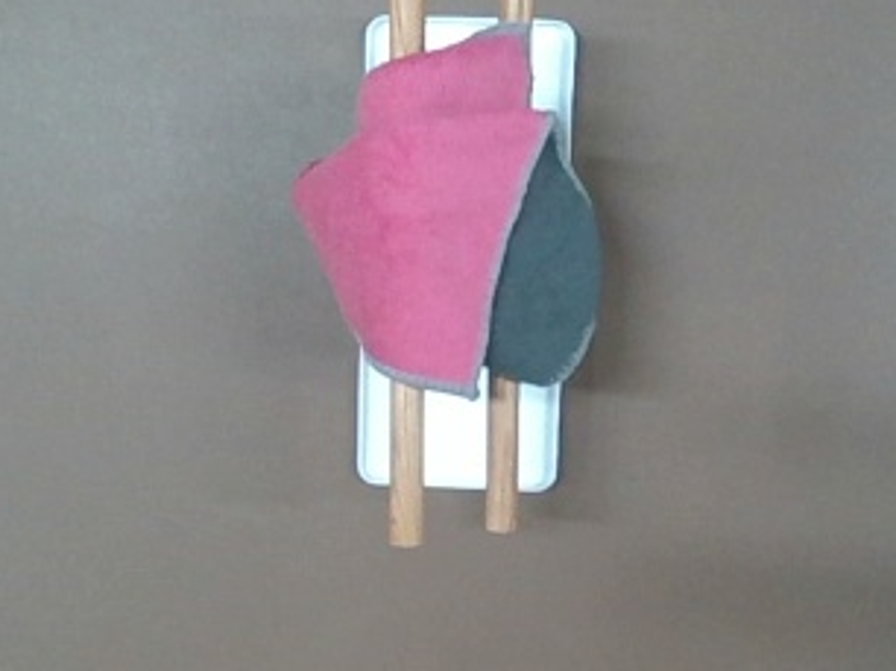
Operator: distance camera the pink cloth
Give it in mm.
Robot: 459 mm
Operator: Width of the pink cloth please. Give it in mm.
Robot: 88 mm
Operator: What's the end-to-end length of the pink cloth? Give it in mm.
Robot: 130 mm
